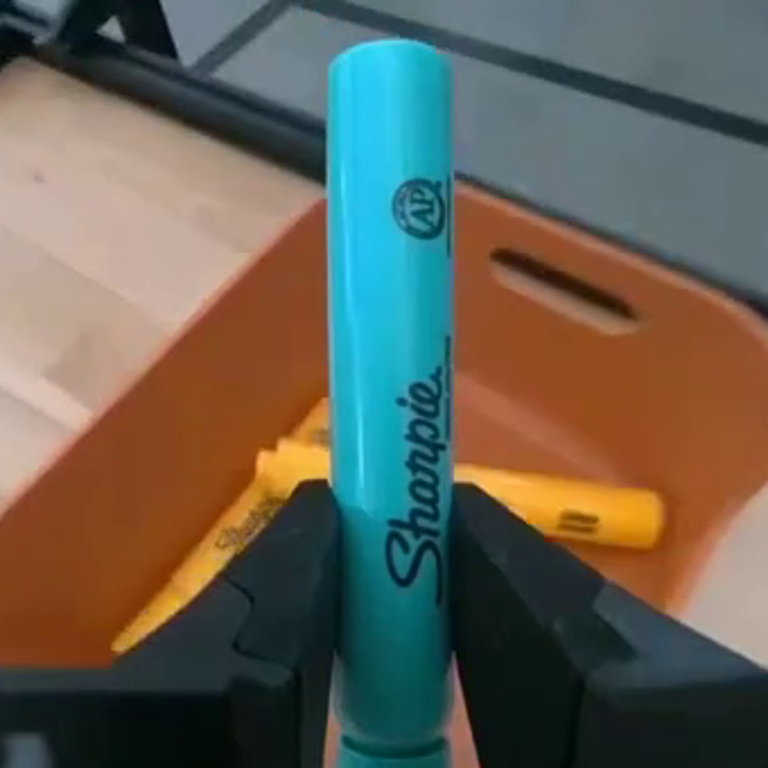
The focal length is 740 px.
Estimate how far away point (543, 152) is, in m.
1.507
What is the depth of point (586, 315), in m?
0.231
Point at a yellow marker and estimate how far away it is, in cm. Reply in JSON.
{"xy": [552, 511], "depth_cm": 23.7}
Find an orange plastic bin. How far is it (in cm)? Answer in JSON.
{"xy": [667, 407], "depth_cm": 22.5}
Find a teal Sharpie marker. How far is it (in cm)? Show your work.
Pixel: (391, 339)
Endpoints: (330, 426), (450, 426)
Size in the image = 450 - 330 = 120 px
Real size ≈ 1.9 cm
Distance from the camera = focal length × real size / size in the image = 740 × 1.9 / 120 = 11.7 cm
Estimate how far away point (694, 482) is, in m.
0.220
